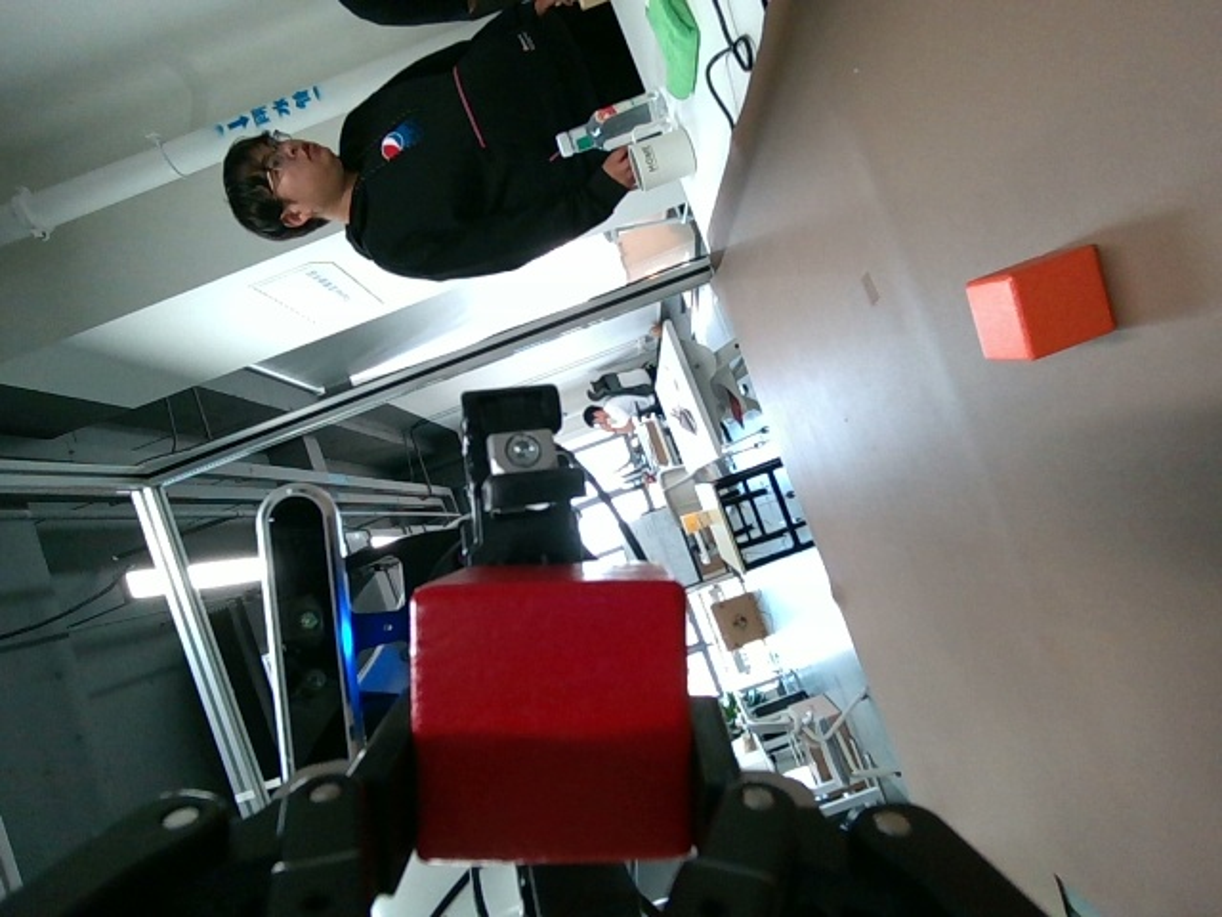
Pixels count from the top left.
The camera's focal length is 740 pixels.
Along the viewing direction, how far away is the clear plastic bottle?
132.7 cm.
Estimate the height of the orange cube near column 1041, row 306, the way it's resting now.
5.1 cm.
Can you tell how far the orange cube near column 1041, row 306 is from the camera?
39.6 cm.
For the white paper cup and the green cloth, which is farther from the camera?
The white paper cup.
